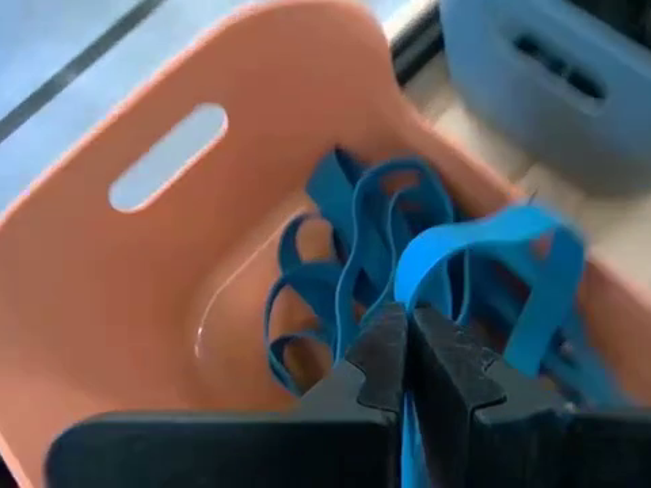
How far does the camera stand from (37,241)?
0.17 meters

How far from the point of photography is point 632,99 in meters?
0.14

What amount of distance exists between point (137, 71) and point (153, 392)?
5.048 ft

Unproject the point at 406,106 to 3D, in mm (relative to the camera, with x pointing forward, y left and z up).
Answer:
(186, -35, 59)

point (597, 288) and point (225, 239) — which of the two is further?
point (225, 239)

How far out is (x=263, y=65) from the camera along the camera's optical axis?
0.18m

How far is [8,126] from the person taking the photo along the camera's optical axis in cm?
155.3

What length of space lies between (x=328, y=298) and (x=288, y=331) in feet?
0.12

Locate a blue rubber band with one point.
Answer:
(480, 265)

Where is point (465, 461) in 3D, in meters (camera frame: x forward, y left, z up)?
(0.061, -0.020, -0.032)

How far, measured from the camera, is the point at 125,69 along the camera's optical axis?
152.5 cm

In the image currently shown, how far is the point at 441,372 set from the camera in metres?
0.07

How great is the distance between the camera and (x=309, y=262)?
0.814ft

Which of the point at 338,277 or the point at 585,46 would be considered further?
the point at 338,277

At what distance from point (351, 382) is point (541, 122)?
0.20m

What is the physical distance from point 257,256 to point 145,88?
0.383ft

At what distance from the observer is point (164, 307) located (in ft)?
0.78

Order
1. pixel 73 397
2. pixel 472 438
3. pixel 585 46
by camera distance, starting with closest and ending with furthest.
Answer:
1. pixel 472 438
2. pixel 585 46
3. pixel 73 397
